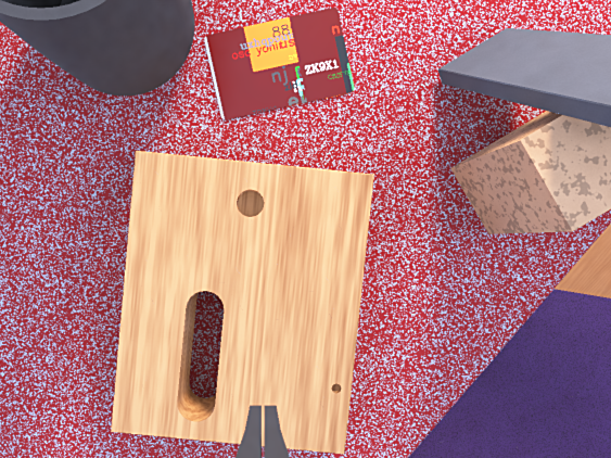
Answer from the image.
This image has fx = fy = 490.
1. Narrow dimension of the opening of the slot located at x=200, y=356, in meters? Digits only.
0.021
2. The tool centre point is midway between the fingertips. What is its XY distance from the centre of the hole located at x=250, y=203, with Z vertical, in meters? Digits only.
0.070
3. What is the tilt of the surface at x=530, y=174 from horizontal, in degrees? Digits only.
90
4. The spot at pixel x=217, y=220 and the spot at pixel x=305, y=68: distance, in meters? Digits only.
0.117
